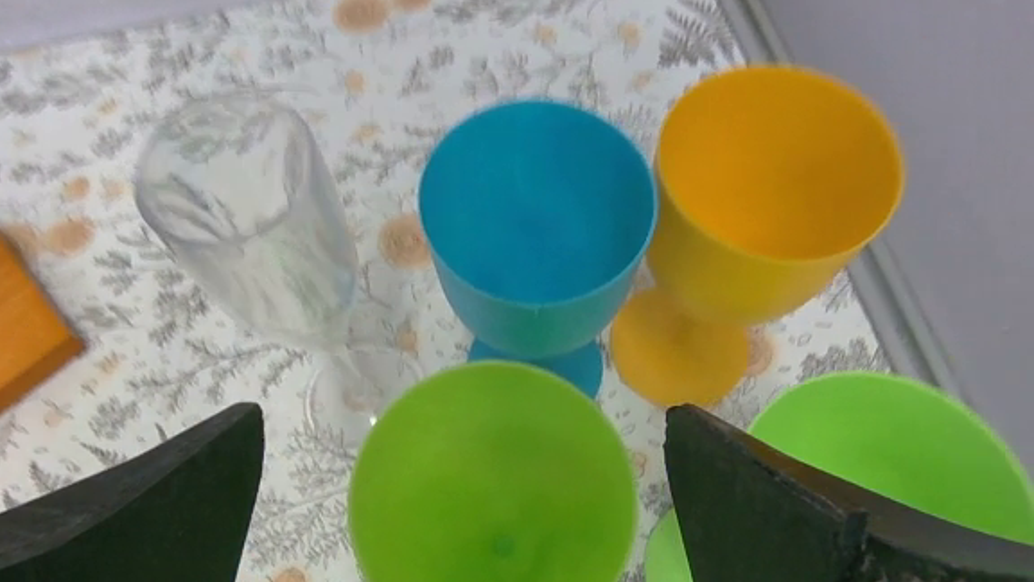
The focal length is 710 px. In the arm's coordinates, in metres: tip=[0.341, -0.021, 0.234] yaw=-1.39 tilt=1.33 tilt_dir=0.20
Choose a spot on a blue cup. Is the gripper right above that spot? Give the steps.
Blue cup: pixel (537, 193)
Going straight down, the gripper lands at: (491, 531)
Gap right in the image ≈ 0.023 m
Gap up in the image ≈ 0.135 m
Image right, in the arm's axes = (cos(yaw), sin(yaw)) = (cos(-1.39), sin(-1.39)) = (0.180, -0.984)
Image up, in the arm's axes = (-sin(yaw), cos(yaw)) = (0.984, 0.180)
Move = gap right × image right + gap up × image up = 0.023 × (0.180, -0.984) + 0.135 × (0.984, 0.180) = (0.137, 0.002) m
Target = tip + move = (0.341, -0.021) + (0.137, 0.002) = (0.478, -0.019) m
Distance to move = √(0.137² + 0.002²) = 0.137 m
Lined up (within 0.02 m)? 0.137 ≥ 0.02, so no
